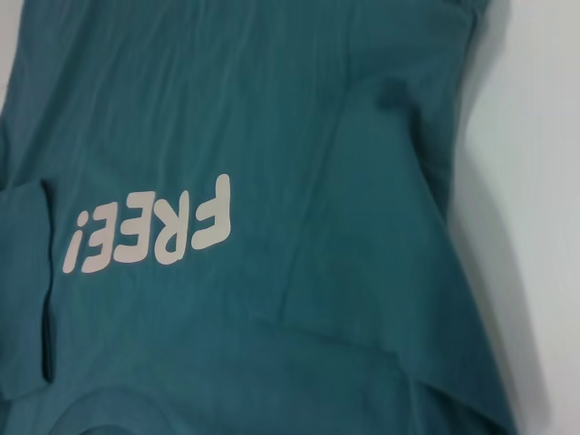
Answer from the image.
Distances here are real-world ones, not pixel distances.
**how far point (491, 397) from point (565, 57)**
~159mm

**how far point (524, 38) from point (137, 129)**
~294mm

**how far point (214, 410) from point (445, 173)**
~180mm

